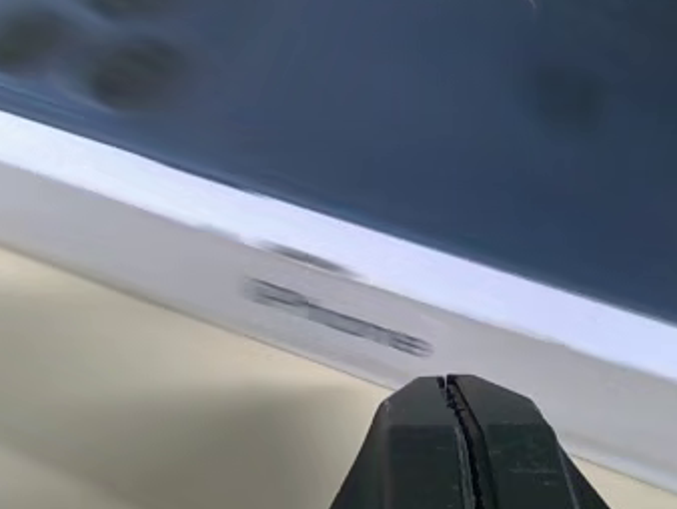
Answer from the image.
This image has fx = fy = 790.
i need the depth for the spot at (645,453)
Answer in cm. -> ~12.5 cm
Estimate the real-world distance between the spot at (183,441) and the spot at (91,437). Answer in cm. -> ~1.6 cm
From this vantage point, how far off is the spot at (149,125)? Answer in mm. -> ~124 mm
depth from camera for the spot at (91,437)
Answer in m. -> ~0.134 m
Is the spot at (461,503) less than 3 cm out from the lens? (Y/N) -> N
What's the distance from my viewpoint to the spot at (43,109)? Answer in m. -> ~0.125 m
